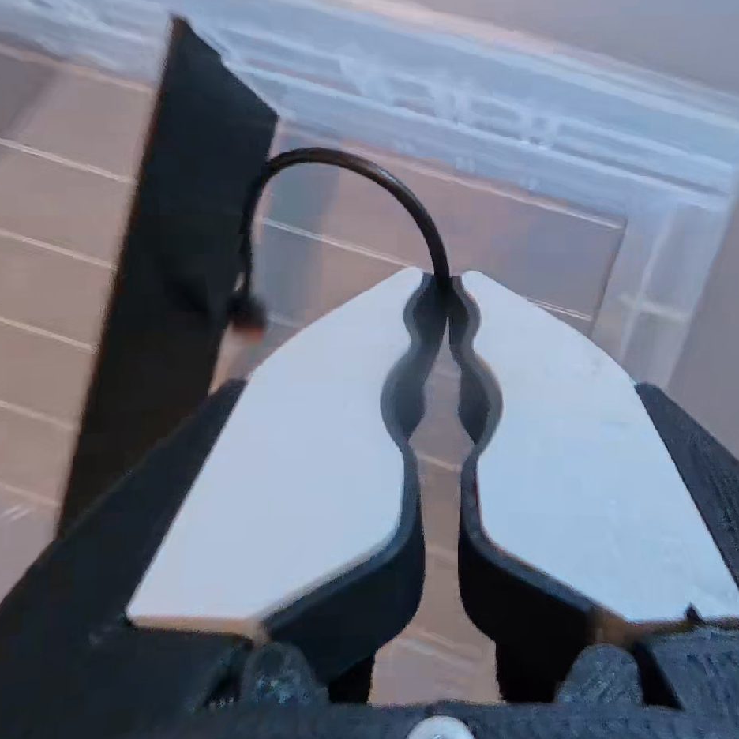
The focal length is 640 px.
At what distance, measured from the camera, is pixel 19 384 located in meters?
0.28

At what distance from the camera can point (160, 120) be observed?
165 millimetres

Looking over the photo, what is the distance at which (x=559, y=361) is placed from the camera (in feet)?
0.32

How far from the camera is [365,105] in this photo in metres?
0.18

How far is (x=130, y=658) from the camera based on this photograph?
66 mm

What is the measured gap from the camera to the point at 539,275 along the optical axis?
0.735 feet

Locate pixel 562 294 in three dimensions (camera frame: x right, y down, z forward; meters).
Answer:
(0.072, -0.029, 0.223)

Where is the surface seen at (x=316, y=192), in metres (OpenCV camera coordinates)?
(-0.018, -0.068, 0.238)

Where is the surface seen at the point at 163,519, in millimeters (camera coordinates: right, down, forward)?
(-23, 17, 79)

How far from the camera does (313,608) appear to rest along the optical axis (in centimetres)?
6.8

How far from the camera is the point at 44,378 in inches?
11.01

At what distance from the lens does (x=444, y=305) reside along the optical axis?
129 mm
